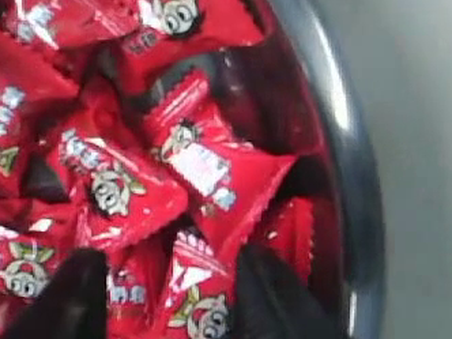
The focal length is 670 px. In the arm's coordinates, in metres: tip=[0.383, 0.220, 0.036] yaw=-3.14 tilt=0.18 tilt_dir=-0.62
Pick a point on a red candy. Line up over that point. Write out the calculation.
Red candy: pixel (233, 177)
Spot straight below the gripper: (190, 225)
Offset right in the image ≈ 0.009 m
Offset up in the image ≈ 0.011 m
Image right, in the arm's axes = (cos(yaw), sin(yaw)) = (cos(-3.14), sin(-3.14)) = (-1.000, -0.002)
Image up, in the arm's axes = (-sin(yaw), cos(yaw)) = (0.002, -1.000)
Move = offset right × image right + offset up × image up = 0.009 × (-1.000, -0.002) + 0.011 × (0.002, -1.000) = (-0.009, -0.011) m
New position = tip + move = (0.383, 0.220) + (-0.009, -0.011) = (0.374, 0.209) m
Distance to move = √((-0.009)² + (-0.011)²) = 0.014 m
Lined up already (within 0.02 m)? 0.014 < 0.02, so yes
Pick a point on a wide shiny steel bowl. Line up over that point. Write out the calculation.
Wide shiny steel bowl: pixel (283, 90)
Spot straight below the gripper: (190, 225)
Offset right in the image ≈ 0.019 m
Offset up in the image ≈ 0.031 m
Image right, in the arm's axes = (cos(yaw), sin(yaw)) = (cos(-3.14), sin(-3.14)) = (-1.000, -0.002)
Image up, in the arm's axes = (-sin(yaw), cos(yaw)) = (0.002, -1.000)
Move = offset right × image right + offset up × image up = 0.019 × (-1.000, -0.002) + 0.031 × (0.002, -1.000) = (-0.019, -0.031) m
New position = tip + move = (0.383, 0.220) + (-0.019, -0.031) = (0.364, 0.189) m
Distance to move = √((-0.019)² + (-0.031)²) = 0.036 m
Lined up already (within 0.02 m)? 0.036 ≥ 0.02, so no
